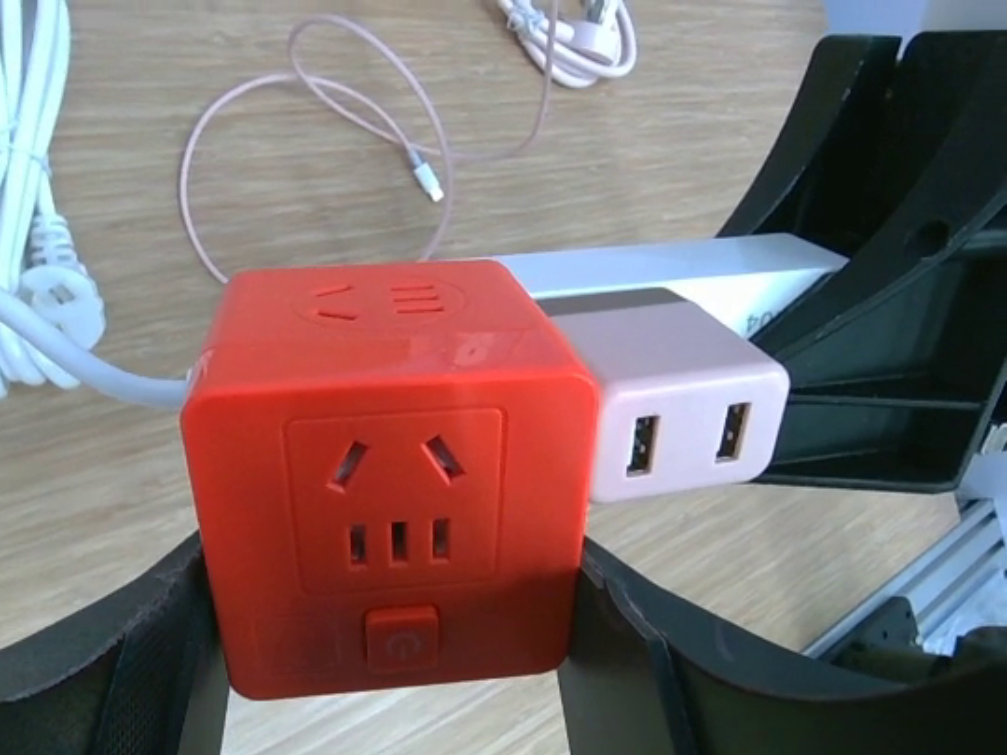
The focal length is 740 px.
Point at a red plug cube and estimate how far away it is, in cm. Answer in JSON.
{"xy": [392, 418], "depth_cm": 10.1}
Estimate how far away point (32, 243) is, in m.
0.275
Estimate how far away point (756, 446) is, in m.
0.134
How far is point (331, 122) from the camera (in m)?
0.379
